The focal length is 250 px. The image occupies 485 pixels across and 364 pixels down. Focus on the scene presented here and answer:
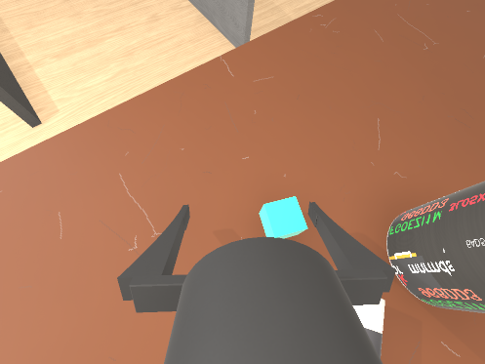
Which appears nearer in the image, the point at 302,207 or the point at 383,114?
the point at 302,207

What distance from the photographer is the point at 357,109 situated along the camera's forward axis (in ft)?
0.80

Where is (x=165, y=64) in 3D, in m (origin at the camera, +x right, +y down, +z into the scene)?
(-0.366, -0.555, 1.157)

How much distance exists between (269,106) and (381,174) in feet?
0.39

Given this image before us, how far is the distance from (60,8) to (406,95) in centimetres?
166.9

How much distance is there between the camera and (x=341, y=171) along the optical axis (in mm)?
217

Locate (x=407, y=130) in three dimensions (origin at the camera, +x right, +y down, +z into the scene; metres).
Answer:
(0.161, -0.051, 0.240)

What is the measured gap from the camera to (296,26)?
0.28 metres

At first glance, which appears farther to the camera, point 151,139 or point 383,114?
point 383,114

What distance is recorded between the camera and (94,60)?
113.2 cm

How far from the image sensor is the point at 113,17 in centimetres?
124.8

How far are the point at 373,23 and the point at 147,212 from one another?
0.34 meters

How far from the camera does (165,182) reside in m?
0.20

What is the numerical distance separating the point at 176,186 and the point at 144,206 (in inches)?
1.11

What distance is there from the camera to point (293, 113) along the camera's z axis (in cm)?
23.6

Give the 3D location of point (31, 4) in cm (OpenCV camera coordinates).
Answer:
(-106.8, -90.0, 123.4)

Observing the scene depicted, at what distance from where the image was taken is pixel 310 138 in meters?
0.23

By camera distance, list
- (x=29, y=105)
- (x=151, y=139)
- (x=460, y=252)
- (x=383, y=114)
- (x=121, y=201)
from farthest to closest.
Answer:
1. (x=29, y=105)
2. (x=383, y=114)
3. (x=151, y=139)
4. (x=121, y=201)
5. (x=460, y=252)

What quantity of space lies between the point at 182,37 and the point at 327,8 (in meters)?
1.14

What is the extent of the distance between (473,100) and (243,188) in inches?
10.67

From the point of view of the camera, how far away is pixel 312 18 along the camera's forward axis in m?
0.29

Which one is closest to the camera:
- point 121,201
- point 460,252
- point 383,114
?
point 460,252
